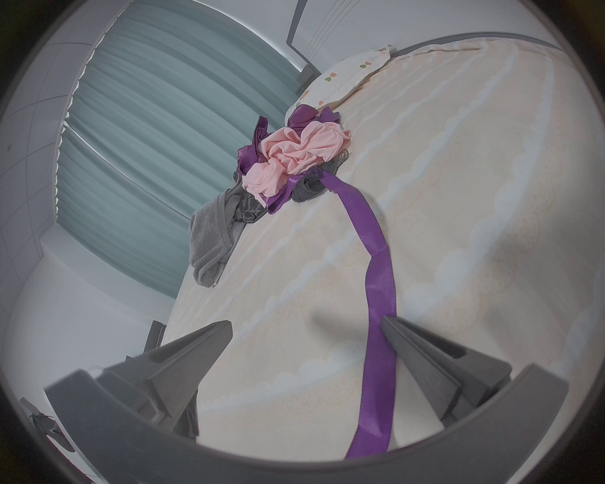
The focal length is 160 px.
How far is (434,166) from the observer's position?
9.8cm

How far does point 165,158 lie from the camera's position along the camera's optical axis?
1.103m

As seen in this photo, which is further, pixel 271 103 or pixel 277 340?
pixel 271 103

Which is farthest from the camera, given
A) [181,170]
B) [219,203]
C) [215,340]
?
[181,170]

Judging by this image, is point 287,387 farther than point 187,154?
No

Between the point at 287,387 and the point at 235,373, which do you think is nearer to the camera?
the point at 287,387

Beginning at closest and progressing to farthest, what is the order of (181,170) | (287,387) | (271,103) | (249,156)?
(287,387) < (249,156) < (271,103) < (181,170)

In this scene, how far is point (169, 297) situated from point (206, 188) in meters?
2.014

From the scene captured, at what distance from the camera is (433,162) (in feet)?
0.329

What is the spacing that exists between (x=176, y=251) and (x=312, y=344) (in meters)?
2.213

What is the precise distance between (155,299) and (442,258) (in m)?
3.102

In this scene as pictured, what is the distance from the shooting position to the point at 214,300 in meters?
0.309

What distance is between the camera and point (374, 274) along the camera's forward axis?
100 millimetres

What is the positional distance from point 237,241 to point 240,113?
1.292 metres

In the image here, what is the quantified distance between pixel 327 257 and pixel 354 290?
0.042m

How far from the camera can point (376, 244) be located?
10.8 cm

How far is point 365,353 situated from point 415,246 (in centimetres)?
7.0

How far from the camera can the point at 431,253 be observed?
0.258ft

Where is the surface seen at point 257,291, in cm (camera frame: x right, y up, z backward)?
(-5.7, -6.3, -19.9)

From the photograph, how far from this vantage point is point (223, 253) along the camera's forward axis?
1.223 feet

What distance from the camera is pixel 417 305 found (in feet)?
0.238

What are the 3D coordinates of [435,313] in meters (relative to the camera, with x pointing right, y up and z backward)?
(0.066, -0.035, -0.064)

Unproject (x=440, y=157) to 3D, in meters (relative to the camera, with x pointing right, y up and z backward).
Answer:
(0.110, 0.067, -0.097)
